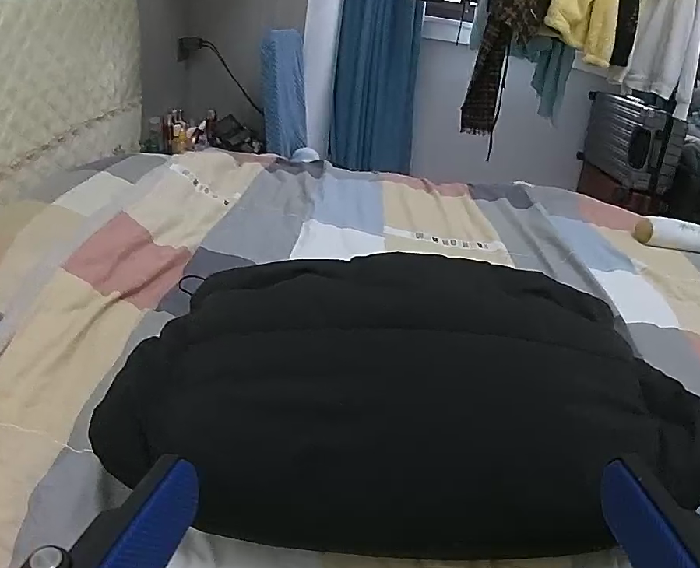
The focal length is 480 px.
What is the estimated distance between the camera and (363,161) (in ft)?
7.937

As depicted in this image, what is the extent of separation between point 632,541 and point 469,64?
2506 mm

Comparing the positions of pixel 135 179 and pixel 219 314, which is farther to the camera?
pixel 135 179

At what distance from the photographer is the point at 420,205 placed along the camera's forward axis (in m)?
1.023

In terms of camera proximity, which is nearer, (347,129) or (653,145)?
(653,145)

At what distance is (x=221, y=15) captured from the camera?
1456mm

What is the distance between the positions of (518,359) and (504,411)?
5.6 cm

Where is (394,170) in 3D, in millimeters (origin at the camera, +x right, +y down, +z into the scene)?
(227, -601, 2481)

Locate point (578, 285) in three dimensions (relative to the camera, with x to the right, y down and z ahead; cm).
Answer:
(39.6, -0.1, 76.6)

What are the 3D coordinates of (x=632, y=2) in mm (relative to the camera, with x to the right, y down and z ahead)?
(840, -904, 1108)

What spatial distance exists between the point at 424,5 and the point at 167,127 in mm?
1387

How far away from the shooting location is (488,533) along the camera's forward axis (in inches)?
11.90

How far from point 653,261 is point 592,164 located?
157.2 cm

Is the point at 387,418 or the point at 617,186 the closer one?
the point at 387,418

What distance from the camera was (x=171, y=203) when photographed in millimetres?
865

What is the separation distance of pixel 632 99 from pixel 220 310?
2.255 m

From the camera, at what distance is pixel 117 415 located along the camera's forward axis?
0.312 metres

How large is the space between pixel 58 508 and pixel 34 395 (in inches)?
6.48

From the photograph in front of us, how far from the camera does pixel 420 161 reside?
252.3 cm

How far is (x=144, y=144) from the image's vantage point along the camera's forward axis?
4.446 ft

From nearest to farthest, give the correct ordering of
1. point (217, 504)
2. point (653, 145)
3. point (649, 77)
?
1. point (217, 504)
2. point (649, 77)
3. point (653, 145)

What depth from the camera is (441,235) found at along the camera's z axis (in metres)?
0.910

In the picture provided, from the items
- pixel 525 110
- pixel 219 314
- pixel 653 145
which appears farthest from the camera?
pixel 525 110
